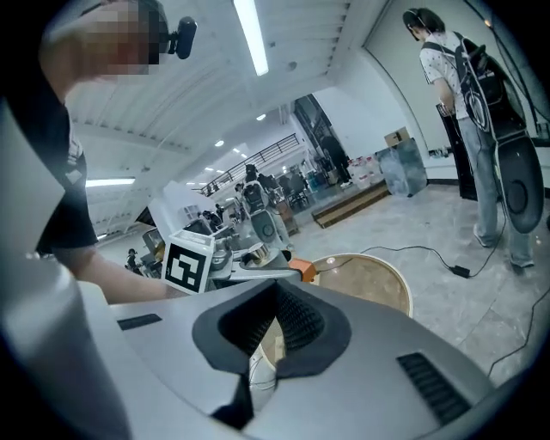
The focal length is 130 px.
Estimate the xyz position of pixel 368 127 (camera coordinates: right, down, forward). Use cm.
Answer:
(202.8, -193.5, 216.8)

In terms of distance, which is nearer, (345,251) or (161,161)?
(345,251)

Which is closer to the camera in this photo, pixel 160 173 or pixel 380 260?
pixel 380 260

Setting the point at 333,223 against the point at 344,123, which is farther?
the point at 344,123

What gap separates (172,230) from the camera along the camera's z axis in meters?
3.082

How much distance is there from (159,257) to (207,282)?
496.8 centimetres

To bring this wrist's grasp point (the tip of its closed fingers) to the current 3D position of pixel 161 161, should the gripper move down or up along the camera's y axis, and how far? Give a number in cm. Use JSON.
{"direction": "up", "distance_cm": 129.4}

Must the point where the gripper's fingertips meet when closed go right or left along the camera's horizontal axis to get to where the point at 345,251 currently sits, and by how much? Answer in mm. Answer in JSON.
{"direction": "right", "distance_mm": 795}

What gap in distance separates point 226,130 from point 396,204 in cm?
360.2

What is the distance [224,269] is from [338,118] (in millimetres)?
4404

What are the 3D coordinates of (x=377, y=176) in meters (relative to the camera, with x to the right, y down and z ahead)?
(2.190, -0.837, 2.315)

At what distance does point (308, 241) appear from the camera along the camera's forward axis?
2064 mm

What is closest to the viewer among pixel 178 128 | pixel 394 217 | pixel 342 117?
pixel 394 217

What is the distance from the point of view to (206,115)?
6.505 feet

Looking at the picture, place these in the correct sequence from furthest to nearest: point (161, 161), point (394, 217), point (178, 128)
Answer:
point (161, 161), point (178, 128), point (394, 217)

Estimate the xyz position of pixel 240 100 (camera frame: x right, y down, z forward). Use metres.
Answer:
(-0.722, -2.300, 2.050)

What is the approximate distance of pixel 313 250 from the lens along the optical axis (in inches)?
68.51

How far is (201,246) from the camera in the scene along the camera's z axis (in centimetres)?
14.6

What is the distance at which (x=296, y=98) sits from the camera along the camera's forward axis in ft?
7.683

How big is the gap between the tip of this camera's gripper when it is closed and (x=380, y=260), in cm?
60.5

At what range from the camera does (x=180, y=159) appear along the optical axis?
2.609 m

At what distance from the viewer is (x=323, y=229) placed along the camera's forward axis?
2.172 meters

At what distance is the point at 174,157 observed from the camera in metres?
2.444

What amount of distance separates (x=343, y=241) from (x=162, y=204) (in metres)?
4.377

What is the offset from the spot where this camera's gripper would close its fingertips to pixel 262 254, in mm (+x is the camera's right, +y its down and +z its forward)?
(-15, 11, 98)

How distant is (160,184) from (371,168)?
5.331m

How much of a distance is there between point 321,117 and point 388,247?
210.64 inches
